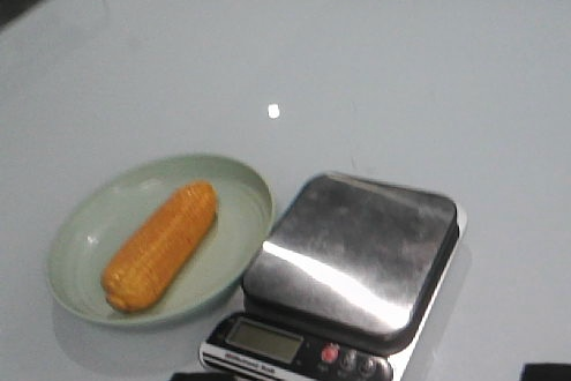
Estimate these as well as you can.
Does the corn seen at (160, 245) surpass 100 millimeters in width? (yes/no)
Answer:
no
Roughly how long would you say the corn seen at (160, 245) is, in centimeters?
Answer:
approx. 13.4 centimeters
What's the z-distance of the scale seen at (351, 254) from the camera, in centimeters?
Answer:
approx. 42.7 centimeters
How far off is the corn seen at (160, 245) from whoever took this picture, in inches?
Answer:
approx. 18.0 inches
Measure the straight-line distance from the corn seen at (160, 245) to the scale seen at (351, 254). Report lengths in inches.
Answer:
approx. 6.2 inches
